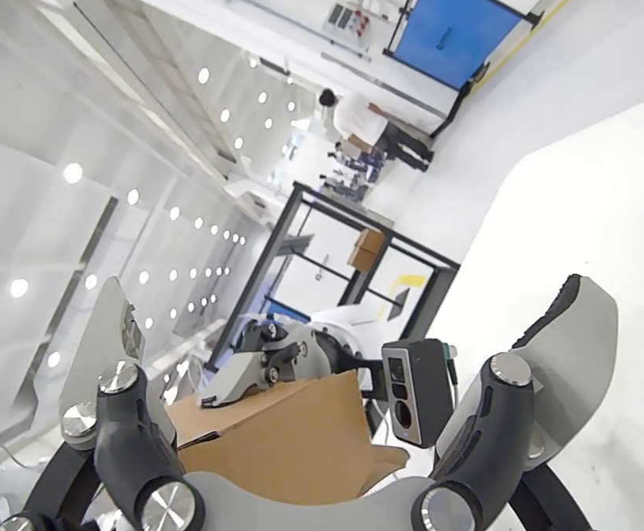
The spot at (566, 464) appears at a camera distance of twenty-eight centimetres.
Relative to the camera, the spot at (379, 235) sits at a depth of one hundred forty-three centimetres.
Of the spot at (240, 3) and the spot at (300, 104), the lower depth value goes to the spot at (240, 3).
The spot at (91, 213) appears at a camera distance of four hundred twenty-three centimetres.
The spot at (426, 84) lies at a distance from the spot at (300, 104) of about two hundred twenty-eight centimetres.
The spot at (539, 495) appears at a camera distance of eight centimetres.
